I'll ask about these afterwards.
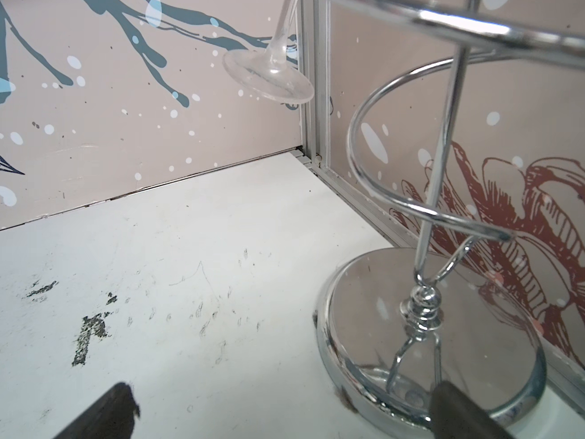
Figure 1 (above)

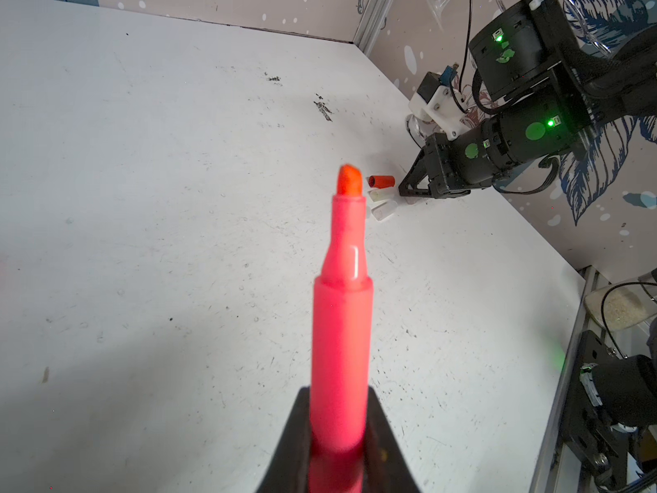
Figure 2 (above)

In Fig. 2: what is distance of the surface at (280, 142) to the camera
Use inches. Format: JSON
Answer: {"answer_in": 14.5}
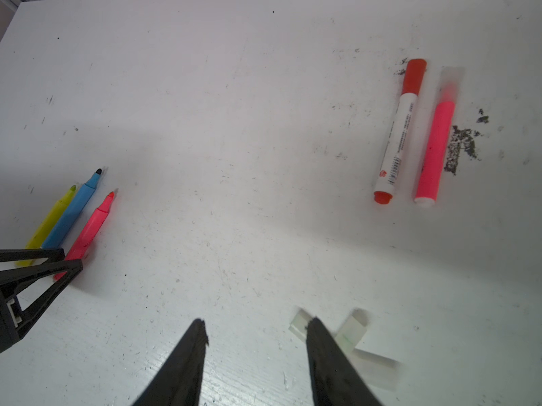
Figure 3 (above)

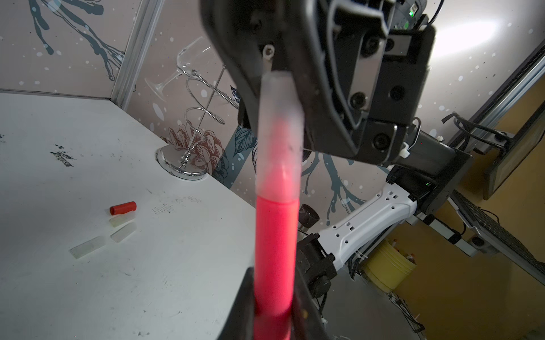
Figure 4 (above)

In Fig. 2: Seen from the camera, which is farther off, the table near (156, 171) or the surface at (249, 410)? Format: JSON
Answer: {"answer": "table near (156, 171)"}
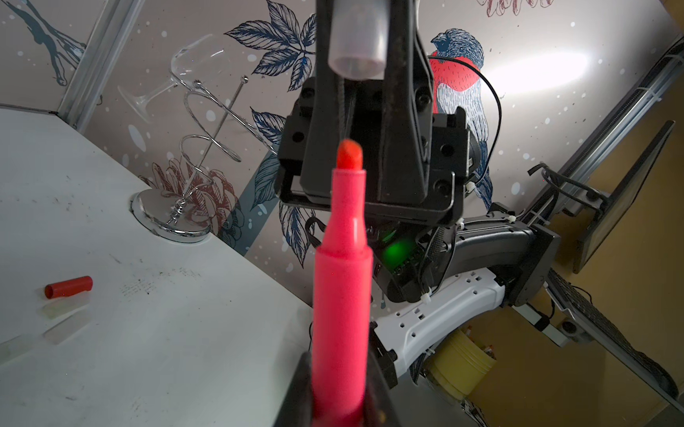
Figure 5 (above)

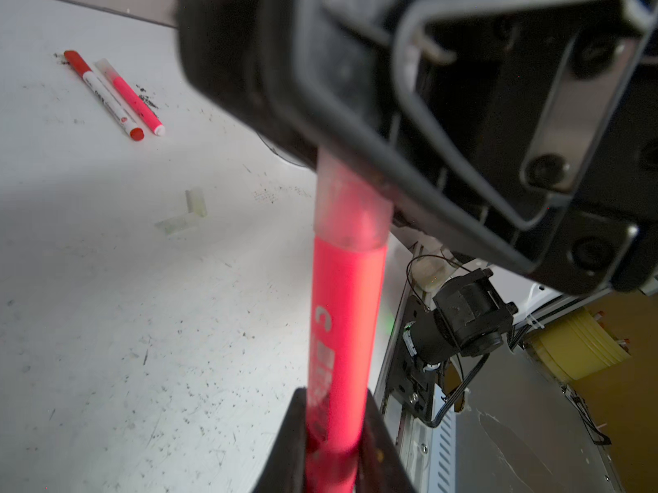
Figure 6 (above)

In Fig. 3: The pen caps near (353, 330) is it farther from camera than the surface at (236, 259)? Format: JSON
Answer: {"answer": false}
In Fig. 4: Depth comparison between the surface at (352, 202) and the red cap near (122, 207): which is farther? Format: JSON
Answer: {"answer": "surface at (352, 202)"}
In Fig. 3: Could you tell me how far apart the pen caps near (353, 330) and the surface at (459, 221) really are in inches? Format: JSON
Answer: {"answer_in": 5.1}
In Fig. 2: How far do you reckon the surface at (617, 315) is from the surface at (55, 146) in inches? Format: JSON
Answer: {"answer_in": 28.5}
